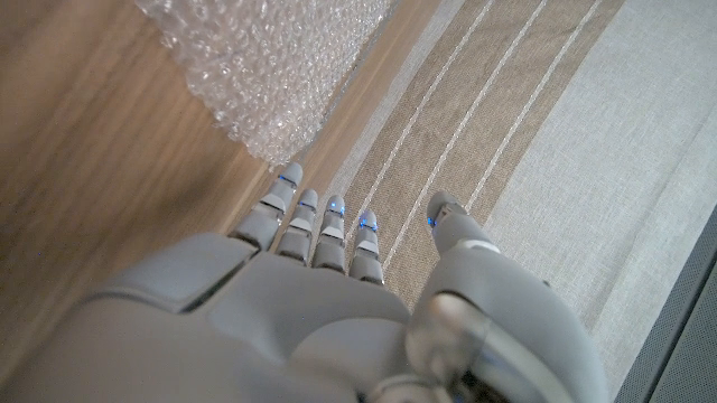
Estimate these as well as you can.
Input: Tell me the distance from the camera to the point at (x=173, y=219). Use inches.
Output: Approx. 6.9 inches
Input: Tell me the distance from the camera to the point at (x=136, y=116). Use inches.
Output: Approx. 4.6 inches
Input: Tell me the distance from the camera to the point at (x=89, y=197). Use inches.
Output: Approx. 4.6 inches
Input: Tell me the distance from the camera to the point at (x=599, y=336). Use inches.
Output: Approx. 23.1 inches
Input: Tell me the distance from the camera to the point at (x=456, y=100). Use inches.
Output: Approx. 24.1 inches
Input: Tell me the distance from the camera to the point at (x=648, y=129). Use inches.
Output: Approx. 24.2 inches
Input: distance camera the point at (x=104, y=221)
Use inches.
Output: Approx. 5.1 inches
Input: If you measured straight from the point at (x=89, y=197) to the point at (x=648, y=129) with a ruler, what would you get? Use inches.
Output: Approx. 38.8 inches
